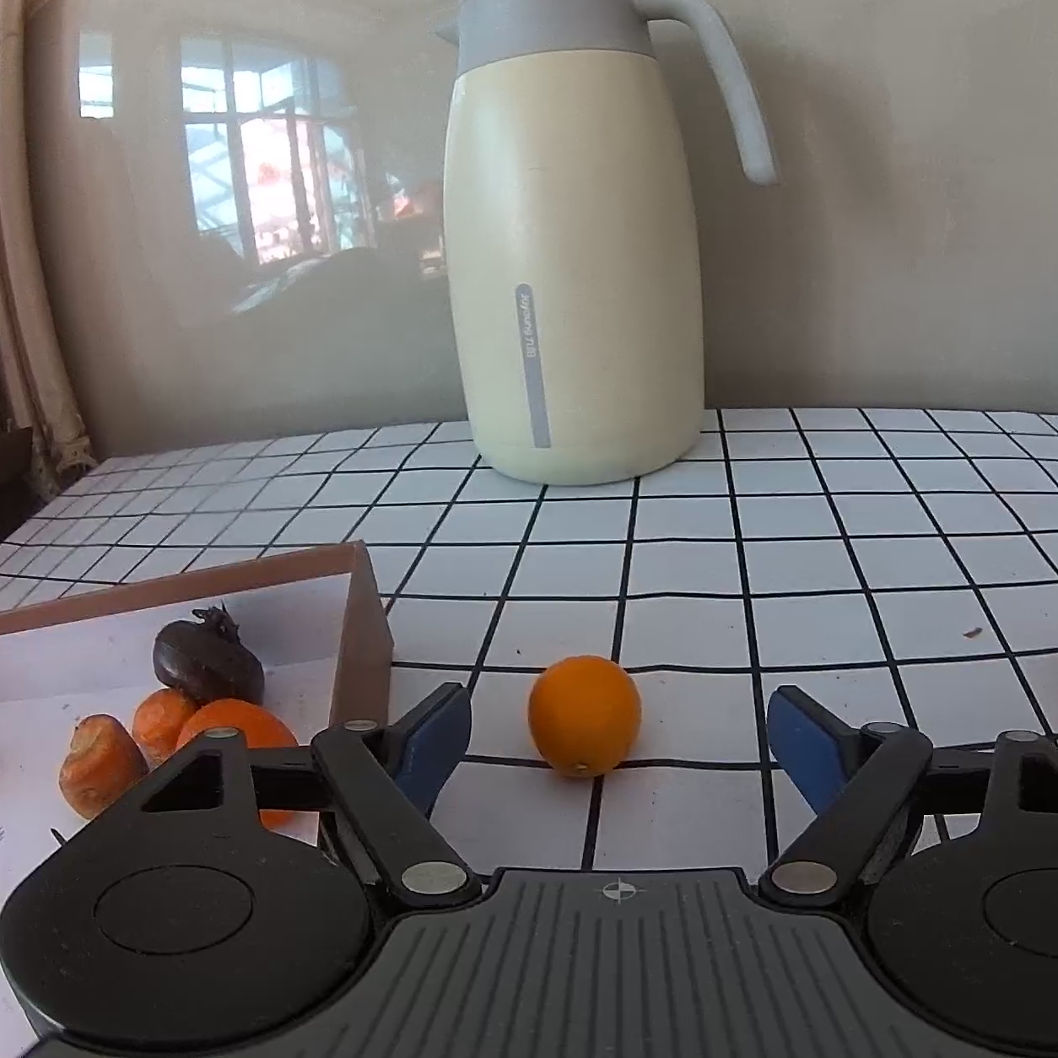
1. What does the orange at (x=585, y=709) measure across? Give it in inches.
1.2in or so.
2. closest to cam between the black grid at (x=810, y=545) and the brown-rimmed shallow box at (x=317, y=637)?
The brown-rimmed shallow box sits closer.
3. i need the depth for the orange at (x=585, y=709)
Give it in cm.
Depth: 16.2cm.
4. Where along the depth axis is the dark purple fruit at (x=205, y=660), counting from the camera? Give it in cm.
It's 16.9cm away.
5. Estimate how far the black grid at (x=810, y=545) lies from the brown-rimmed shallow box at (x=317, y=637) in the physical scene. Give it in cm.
Roughly 20.1cm in a straight line.
